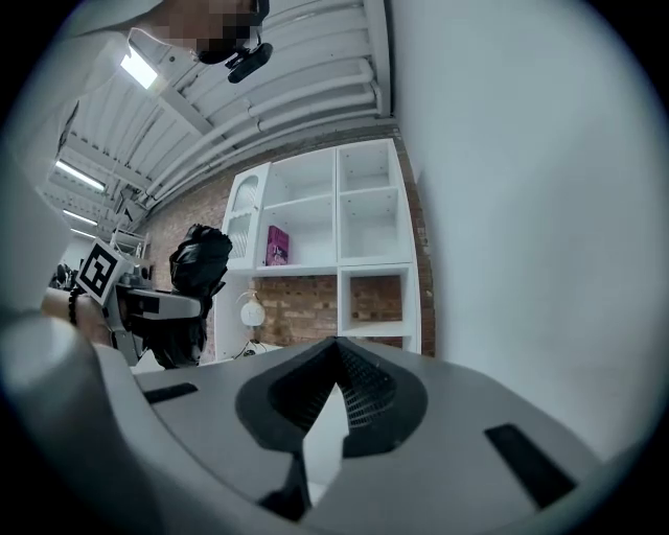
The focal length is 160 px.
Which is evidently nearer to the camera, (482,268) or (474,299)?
(482,268)

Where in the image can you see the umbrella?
[202, 261]

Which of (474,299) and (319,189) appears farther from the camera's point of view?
(319,189)

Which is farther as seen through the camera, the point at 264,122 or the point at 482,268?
the point at 264,122

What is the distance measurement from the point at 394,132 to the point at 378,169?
2.000 ft

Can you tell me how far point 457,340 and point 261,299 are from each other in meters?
1.145

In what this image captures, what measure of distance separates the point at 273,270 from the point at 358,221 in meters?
0.532

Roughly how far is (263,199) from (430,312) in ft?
3.667

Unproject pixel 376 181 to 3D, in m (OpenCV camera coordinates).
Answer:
(0.246, -0.516, 0.912)

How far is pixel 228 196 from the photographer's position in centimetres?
134.8

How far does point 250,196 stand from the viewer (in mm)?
821

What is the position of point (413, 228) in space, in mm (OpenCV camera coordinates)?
(464, -216, 902)

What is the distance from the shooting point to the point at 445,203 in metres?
0.581

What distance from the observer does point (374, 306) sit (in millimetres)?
866

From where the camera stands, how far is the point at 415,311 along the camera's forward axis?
0.527 metres

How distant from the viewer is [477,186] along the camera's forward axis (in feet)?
1.154

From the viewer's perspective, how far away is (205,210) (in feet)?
4.665

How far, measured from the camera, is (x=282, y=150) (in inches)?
51.10
